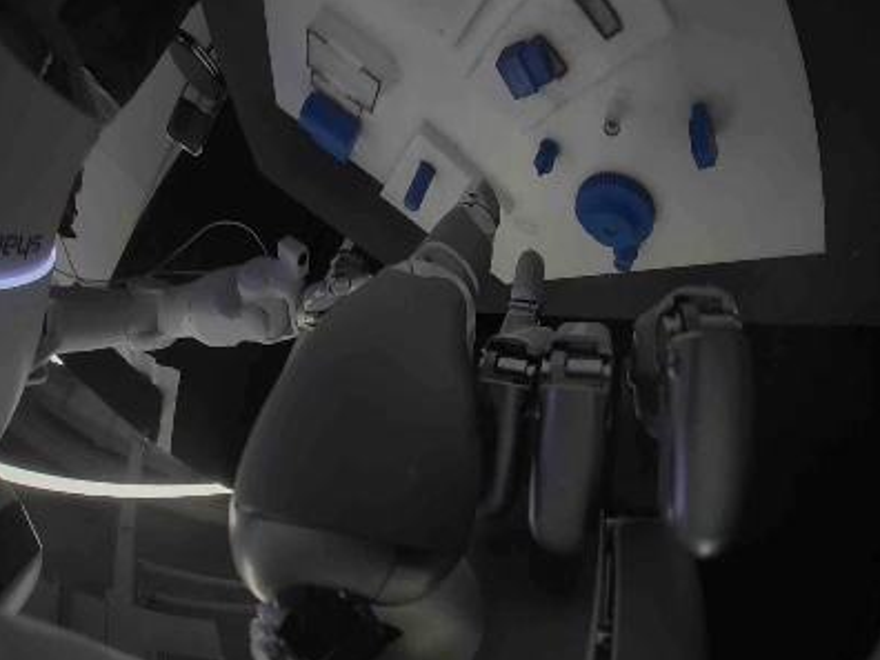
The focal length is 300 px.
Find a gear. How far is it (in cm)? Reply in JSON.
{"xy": [612, 214], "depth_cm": 18.7}
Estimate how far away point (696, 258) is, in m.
0.190
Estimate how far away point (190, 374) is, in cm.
110.1
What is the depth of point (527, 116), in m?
0.175
